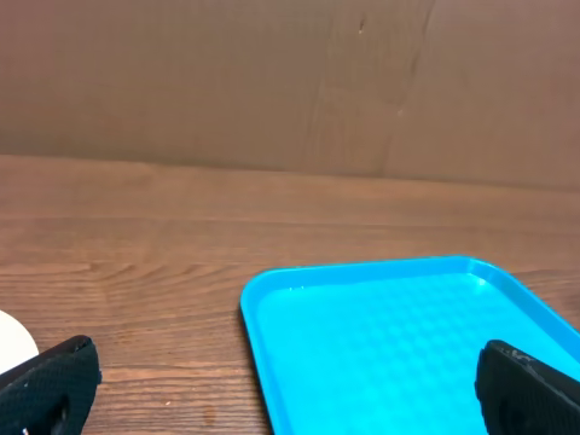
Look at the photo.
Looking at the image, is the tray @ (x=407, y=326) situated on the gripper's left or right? Should be right.
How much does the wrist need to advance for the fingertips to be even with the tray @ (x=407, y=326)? 20.5 cm more.
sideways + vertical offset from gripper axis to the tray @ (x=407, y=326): It's 10.9 cm right and 17.1 cm down.
